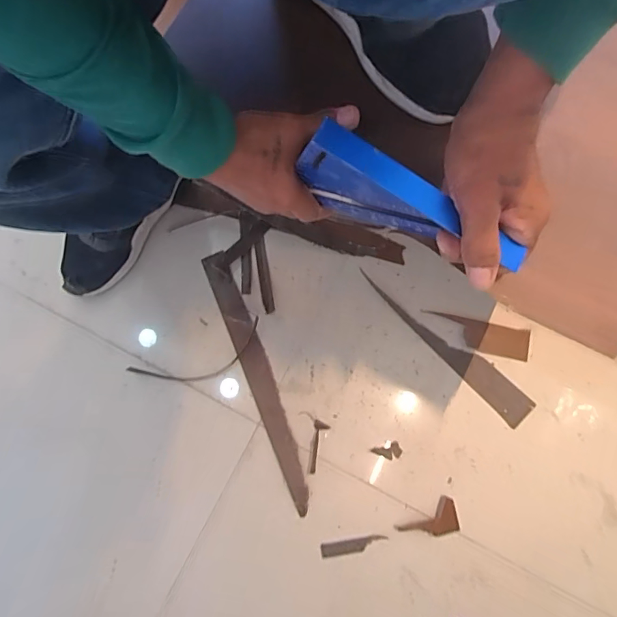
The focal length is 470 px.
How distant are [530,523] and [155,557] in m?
0.513

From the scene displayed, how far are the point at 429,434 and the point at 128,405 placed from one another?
448mm

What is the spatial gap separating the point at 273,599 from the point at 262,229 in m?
0.537

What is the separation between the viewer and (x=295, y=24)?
48.7cm

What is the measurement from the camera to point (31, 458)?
71.2 cm

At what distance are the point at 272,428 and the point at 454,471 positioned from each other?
26.6 cm

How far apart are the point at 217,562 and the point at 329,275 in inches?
17.40

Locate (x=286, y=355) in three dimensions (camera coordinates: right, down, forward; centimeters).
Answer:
(-3.4, 7.2, 71.7)

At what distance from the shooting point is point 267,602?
2.061 ft

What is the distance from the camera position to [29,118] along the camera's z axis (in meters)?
0.339

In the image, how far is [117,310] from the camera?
744 mm

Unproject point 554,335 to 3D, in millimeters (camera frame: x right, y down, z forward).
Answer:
(368, 40, 707)

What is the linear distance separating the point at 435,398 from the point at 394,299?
16.1 centimetres

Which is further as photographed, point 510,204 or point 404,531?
point 404,531

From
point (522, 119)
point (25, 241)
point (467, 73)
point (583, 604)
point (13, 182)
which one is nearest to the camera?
point (522, 119)

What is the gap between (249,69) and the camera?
479mm

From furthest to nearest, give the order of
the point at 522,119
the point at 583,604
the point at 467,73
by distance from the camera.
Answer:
the point at 583,604 → the point at 467,73 → the point at 522,119

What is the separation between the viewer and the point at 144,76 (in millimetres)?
310

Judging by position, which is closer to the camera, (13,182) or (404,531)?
(13,182)

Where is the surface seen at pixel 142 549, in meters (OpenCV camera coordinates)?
(-0.226, 0.329, 0.644)

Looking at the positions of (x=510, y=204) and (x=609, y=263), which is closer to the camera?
(x=510, y=204)

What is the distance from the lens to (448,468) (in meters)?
0.672

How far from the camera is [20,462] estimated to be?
712mm
